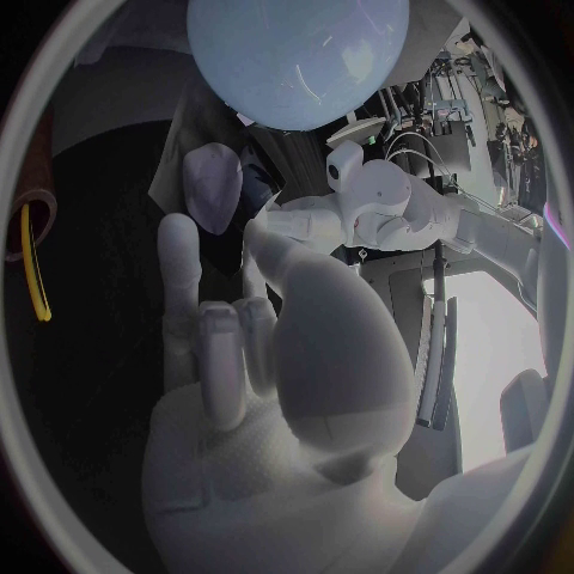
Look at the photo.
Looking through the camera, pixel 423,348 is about 39.7 centimetres away.
